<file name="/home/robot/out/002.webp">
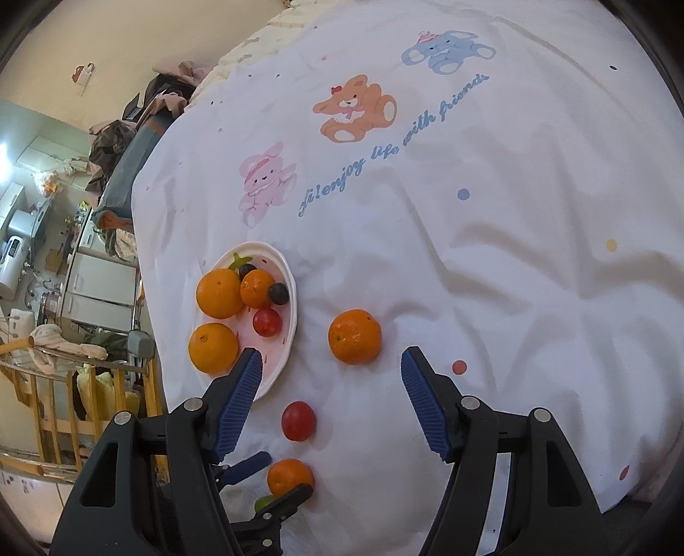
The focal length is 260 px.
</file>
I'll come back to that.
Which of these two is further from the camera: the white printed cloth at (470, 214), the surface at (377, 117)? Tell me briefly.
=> Probably the surface at (377, 117).
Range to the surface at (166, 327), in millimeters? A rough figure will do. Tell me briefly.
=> About 379 millimeters from the camera.
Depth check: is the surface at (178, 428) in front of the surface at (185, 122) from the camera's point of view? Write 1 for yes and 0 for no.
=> 1
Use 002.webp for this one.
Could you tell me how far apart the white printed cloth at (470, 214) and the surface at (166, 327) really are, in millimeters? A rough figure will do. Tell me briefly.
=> Best guess: 453 millimeters.
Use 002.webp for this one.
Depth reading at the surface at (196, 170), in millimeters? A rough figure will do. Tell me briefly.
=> Close to 491 millimeters.
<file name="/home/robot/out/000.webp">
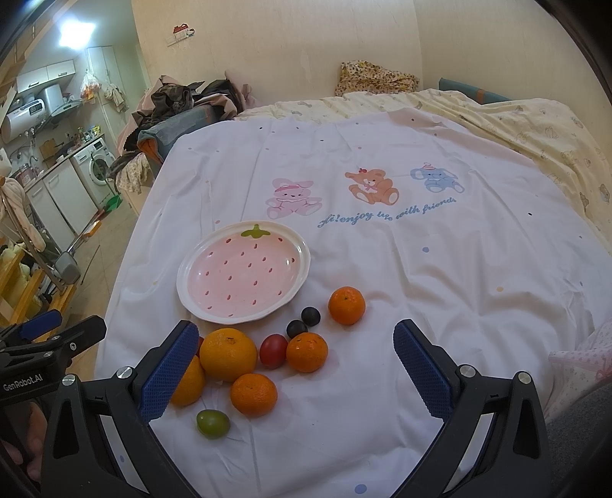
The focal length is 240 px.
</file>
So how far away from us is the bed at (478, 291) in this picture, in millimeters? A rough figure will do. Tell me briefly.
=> 243 millimeters or so.
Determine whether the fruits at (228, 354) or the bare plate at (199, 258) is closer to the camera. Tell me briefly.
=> The fruits are closest.
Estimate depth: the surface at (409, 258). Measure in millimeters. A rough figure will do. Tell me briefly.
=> Roughly 309 millimeters from the viewpoint.
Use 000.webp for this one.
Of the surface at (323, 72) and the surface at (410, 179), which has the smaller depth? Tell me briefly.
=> the surface at (410, 179)
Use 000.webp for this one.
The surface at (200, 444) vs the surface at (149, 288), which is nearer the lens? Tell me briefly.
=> Looks like the surface at (200, 444).
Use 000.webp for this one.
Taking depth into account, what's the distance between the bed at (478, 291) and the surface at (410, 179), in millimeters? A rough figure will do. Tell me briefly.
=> About 295 millimeters.
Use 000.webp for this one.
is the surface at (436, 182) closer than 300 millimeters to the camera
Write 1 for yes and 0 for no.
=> 0
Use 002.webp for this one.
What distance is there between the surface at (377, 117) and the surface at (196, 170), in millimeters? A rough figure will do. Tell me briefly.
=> Roughly 427 millimeters in a straight line.
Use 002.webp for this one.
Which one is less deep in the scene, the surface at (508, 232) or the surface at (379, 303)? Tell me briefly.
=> The surface at (508, 232) is nearer the lens.
